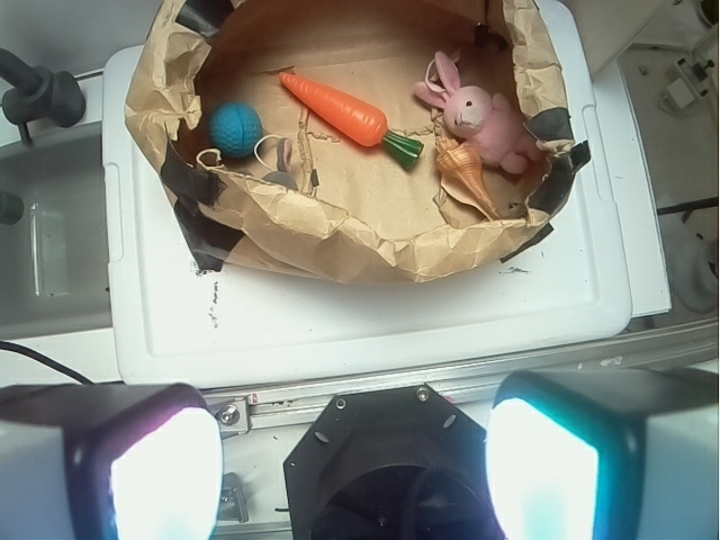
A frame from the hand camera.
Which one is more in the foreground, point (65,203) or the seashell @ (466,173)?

seashell @ (466,173)

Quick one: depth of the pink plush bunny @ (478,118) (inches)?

10.3

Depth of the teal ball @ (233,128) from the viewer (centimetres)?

26.6

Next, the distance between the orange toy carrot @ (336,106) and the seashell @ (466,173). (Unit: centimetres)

11.1

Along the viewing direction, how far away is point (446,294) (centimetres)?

29.1

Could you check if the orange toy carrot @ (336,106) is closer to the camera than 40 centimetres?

Yes

